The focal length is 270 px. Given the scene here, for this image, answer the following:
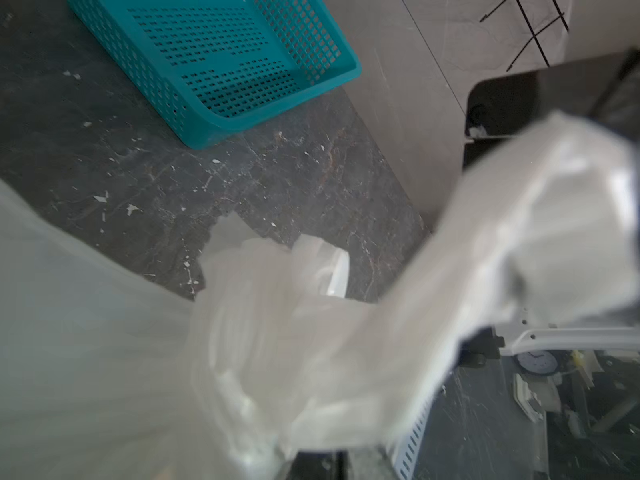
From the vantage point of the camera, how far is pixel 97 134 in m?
0.285

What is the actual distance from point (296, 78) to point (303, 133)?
0.384ft

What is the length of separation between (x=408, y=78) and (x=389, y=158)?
18.2 centimetres

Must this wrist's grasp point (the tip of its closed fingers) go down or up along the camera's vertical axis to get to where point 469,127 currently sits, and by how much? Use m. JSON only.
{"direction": "up", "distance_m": 0.088}

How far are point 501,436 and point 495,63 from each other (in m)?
0.725

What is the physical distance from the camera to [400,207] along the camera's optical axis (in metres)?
0.602

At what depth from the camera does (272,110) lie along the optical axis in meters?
0.296

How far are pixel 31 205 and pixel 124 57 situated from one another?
16.4 centimetres

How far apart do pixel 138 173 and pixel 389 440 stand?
32.9 centimetres

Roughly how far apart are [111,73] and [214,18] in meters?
0.206

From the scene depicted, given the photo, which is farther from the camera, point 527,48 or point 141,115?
point 527,48

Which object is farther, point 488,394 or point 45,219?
point 488,394

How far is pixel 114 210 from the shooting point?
27.5cm

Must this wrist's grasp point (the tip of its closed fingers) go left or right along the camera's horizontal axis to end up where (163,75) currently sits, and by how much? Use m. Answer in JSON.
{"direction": "left", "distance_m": 0.138}

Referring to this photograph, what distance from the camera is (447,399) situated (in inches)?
19.18

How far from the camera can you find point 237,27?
453mm

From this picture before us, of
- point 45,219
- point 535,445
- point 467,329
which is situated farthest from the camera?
point 535,445

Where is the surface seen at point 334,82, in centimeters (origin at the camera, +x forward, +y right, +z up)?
(39.7, 2.4, 22.3)

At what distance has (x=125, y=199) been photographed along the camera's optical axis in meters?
0.283

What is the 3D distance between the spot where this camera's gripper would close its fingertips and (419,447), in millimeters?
430

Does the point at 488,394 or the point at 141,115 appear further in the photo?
the point at 488,394

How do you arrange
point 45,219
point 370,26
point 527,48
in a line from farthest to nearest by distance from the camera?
1. point 370,26
2. point 527,48
3. point 45,219

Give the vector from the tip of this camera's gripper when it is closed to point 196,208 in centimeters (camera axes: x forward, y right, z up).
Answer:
(22.6, -14.9, 8.2)

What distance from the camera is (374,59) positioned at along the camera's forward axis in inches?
23.90

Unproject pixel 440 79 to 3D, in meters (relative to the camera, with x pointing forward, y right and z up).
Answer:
(0.550, 0.262, 0.326)

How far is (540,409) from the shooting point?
2.281 feet

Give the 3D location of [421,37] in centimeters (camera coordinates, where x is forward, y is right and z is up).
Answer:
(53.5, 21.4, 40.1)
